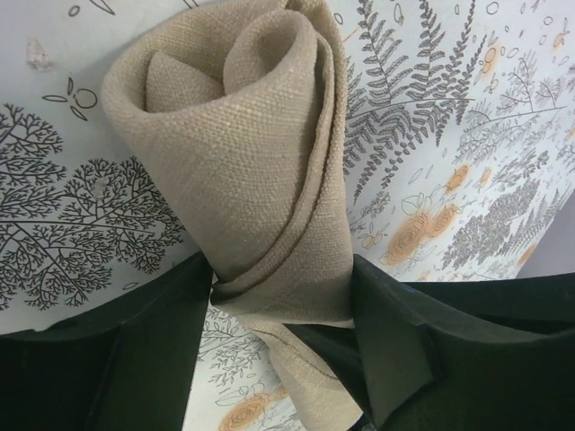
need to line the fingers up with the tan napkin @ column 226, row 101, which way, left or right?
left

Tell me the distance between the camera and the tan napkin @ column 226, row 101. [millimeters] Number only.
84

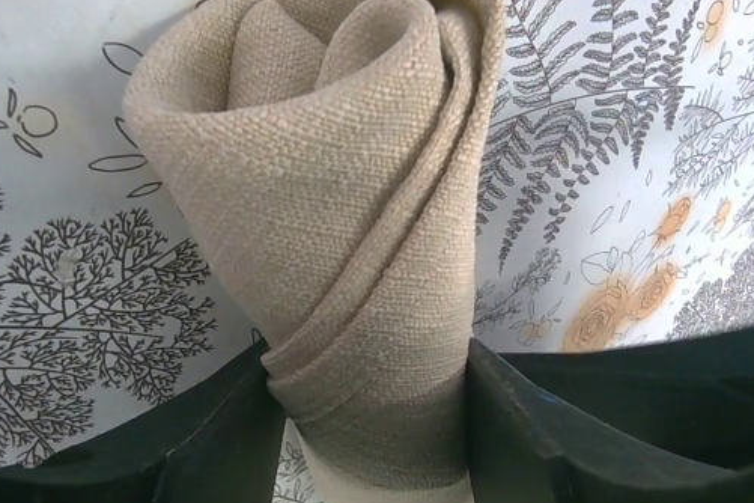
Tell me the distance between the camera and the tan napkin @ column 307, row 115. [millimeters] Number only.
89

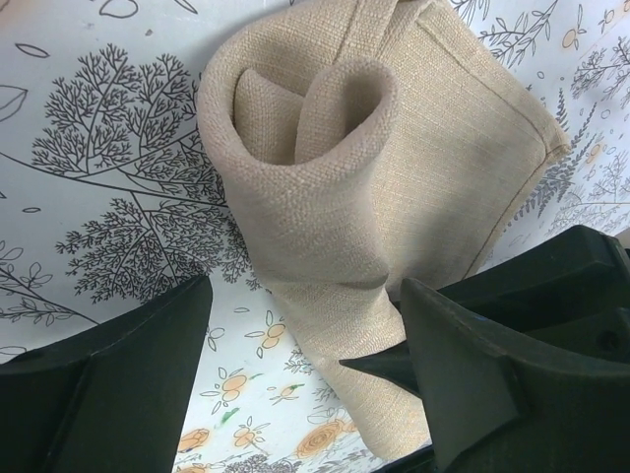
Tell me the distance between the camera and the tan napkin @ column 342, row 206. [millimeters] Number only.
110

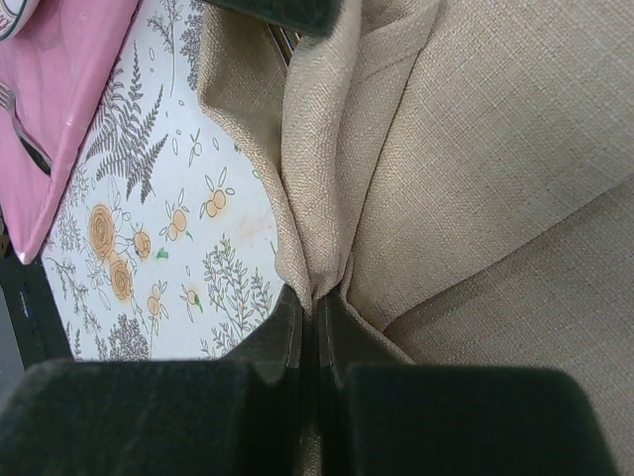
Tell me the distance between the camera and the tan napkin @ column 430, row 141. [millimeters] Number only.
121

